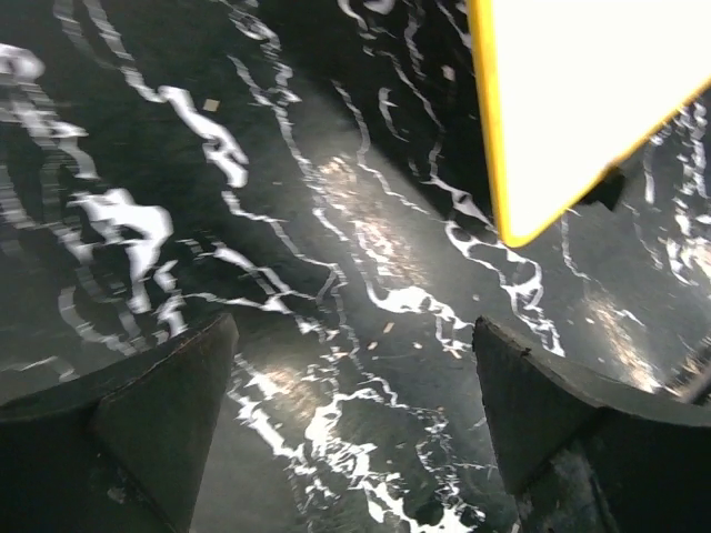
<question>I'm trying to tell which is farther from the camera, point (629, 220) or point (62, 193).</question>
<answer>Ranking point (629, 220) and point (62, 193) by depth, the farther comes out as point (629, 220).</answer>
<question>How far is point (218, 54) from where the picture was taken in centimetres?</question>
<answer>Point (218, 54) has a depth from the camera of 19.6cm.</answer>
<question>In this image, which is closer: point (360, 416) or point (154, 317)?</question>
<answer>Weighing point (360, 416) against point (154, 317) for camera distance, the nearer is point (154, 317).</answer>
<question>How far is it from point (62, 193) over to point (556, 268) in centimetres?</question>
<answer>Straight-line distance, point (62, 193) to point (556, 268): 26.3cm.</answer>
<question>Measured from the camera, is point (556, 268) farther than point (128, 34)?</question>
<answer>Yes.</answer>
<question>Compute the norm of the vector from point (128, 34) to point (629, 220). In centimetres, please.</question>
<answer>Measured in 3D, the distance from point (128, 34) to point (629, 220) is 29.5cm.</answer>
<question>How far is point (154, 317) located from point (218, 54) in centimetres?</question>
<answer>Taking depth into account, point (154, 317) and point (218, 54) are 12.5cm apart.</answer>
